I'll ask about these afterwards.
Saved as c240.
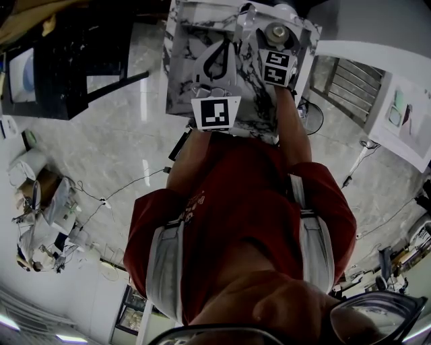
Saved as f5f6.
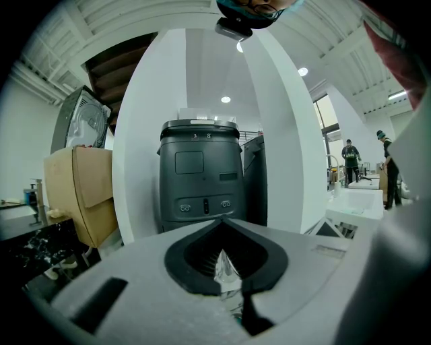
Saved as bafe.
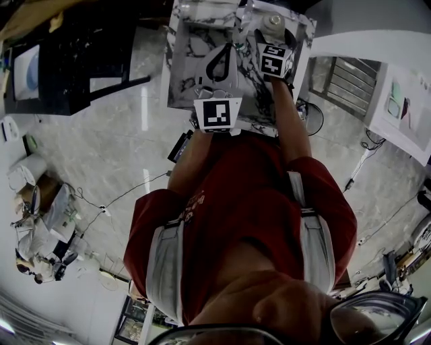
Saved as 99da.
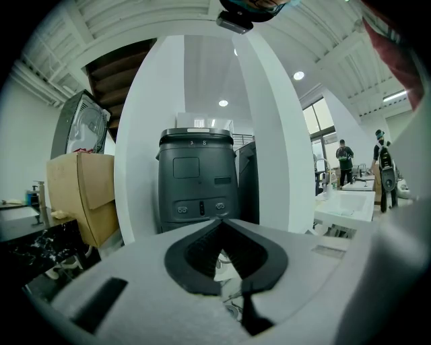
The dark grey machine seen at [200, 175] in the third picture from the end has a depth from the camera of 54.5 cm.
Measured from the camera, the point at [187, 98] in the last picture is 450.6 cm away.
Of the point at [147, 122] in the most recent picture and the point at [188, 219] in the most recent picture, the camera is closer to the point at [188, 219] in the most recent picture.
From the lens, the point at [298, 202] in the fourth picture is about 36.5 cm away.
